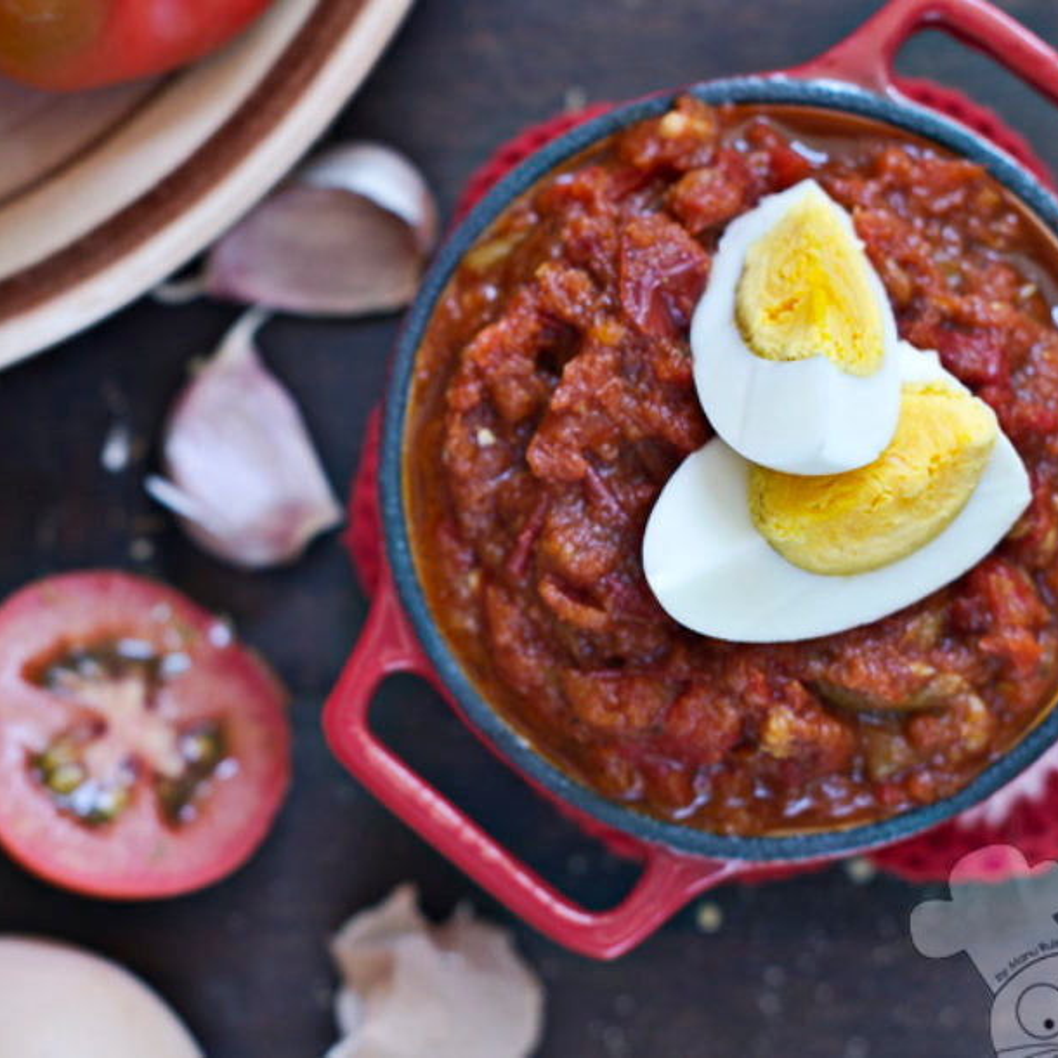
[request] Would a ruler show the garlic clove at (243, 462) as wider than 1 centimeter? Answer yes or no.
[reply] yes
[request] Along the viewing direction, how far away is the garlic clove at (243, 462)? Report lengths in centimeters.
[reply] About 37 centimeters from the camera.
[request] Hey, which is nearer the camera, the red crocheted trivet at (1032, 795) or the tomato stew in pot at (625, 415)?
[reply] Looks like the tomato stew in pot.
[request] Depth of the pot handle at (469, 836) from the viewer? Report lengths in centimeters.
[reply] About 32 centimeters.
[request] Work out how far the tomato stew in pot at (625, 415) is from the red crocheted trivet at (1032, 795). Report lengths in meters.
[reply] 0.10 meters or so.
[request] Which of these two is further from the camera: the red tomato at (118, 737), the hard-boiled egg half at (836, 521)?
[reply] The red tomato is the more distant one.
